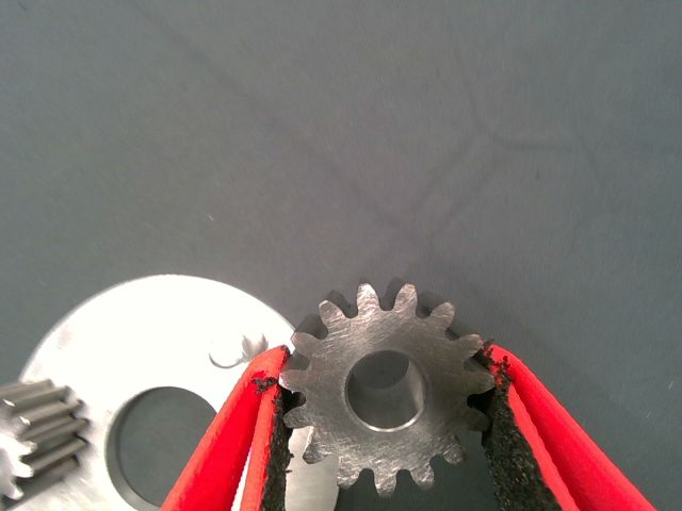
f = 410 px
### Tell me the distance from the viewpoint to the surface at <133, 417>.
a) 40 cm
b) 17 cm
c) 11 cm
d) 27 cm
b) 17 cm

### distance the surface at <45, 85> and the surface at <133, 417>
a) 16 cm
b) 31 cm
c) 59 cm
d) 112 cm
a) 16 cm

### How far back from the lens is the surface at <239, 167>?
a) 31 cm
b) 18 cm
b) 18 cm

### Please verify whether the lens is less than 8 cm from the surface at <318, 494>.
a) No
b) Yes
a) No

